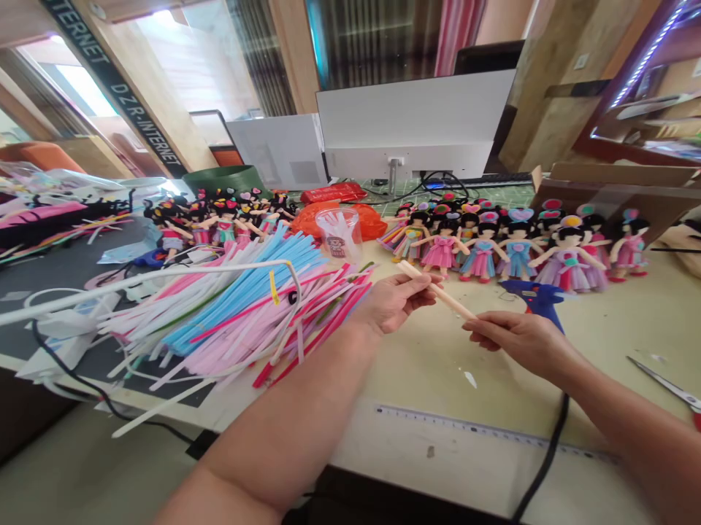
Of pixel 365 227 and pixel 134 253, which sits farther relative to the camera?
pixel 134 253

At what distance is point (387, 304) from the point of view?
0.271 metres

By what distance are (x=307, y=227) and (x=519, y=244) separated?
1.445 ft

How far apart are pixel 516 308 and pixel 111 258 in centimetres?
99.0

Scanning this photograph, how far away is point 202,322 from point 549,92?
7.947 ft

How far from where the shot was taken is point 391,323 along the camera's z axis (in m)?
0.284

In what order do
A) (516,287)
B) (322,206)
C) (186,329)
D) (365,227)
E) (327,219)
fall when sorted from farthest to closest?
1. (322,206)
2. (365,227)
3. (327,219)
4. (516,287)
5. (186,329)

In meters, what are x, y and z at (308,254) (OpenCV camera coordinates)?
(-0.081, -0.022, 0.450)

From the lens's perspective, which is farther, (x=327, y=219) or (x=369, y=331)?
(x=327, y=219)

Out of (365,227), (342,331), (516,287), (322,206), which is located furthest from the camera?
(322,206)

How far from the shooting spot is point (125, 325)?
335 millimetres

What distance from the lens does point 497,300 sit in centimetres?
38.8

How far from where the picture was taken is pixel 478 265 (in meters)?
0.417

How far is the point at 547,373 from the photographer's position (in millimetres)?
219

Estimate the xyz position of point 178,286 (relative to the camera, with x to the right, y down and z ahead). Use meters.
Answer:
(-0.295, 0.054, 0.401)

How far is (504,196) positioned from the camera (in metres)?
0.761

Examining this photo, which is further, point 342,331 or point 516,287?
point 516,287

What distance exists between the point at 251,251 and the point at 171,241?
0.289 meters

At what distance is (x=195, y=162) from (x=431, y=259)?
4.013 m

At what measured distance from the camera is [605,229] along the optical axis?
0.396 metres

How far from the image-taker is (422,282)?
0.294m

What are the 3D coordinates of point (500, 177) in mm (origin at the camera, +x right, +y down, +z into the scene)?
(574, -434, 869)

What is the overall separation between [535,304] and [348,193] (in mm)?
720
